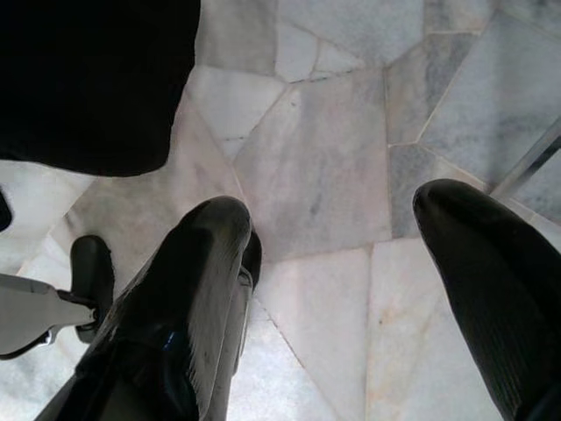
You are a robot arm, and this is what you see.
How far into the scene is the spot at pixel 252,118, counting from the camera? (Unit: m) approximately 0.647 metres
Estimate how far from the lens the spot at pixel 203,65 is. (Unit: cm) approximately 65.2 centimetres
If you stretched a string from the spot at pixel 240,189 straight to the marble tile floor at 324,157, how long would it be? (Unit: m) approximately 0.163 metres
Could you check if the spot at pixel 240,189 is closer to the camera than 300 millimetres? nope
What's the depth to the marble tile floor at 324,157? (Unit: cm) approximately 64.2 centimetres
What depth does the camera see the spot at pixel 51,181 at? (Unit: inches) approximately 25.6 inches
